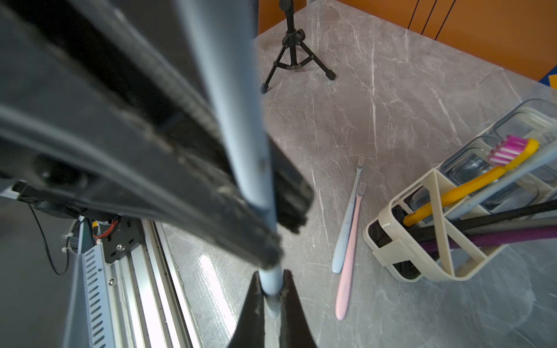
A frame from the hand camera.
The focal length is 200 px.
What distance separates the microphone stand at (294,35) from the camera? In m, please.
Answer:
0.407 m.
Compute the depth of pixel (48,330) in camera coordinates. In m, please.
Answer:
0.317 m.
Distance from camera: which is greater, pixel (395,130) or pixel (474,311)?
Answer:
Pixel (395,130).
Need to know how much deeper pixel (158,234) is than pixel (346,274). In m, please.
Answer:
0.091 m.
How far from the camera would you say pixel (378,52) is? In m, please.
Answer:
0.468 m.
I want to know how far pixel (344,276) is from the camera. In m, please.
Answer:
0.269 m.
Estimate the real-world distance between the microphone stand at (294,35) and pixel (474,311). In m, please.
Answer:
0.496 m.
